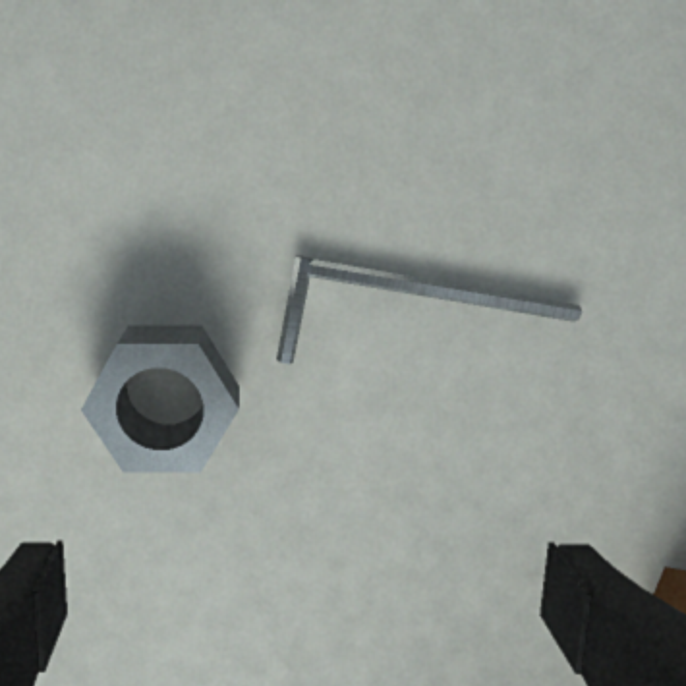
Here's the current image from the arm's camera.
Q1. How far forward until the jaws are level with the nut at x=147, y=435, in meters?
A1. 0.086 meters.

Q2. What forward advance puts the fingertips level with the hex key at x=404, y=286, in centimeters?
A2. 9.4 centimeters.

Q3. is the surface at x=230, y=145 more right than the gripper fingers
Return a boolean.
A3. False

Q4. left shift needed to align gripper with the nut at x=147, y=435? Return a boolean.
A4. True

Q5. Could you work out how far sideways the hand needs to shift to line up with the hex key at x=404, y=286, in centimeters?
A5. Right by 3.5 centimeters.

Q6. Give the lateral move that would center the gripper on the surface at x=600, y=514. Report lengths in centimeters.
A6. Right by 10.3 centimeters.

